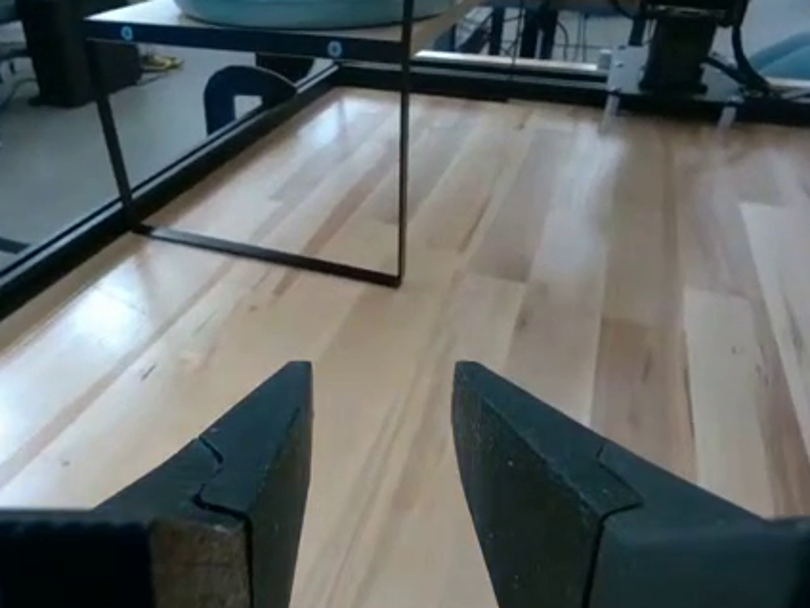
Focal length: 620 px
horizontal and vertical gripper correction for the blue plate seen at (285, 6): left by 1.4 inches, up by 3.1 inches
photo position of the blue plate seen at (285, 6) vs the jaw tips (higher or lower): higher
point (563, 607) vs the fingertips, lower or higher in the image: lower
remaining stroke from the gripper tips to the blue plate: 9.4 inches
